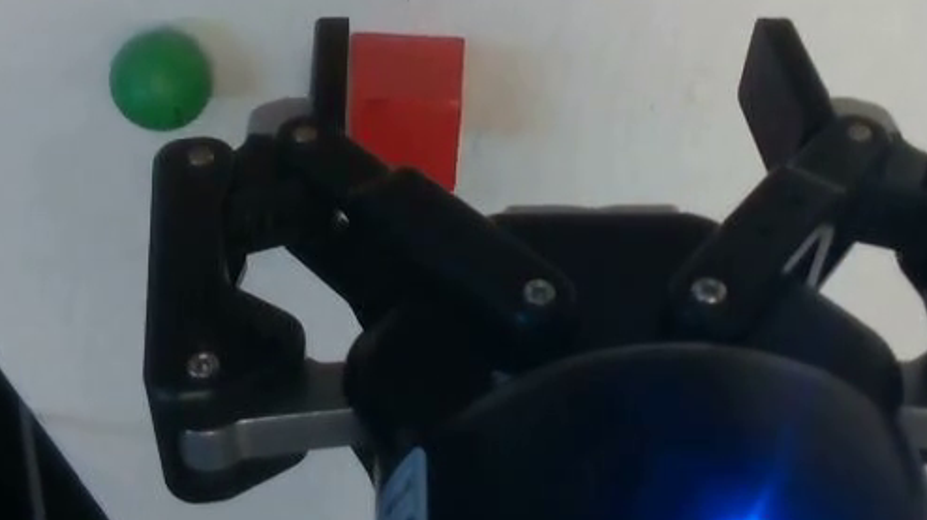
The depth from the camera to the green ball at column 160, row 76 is 19 inches.
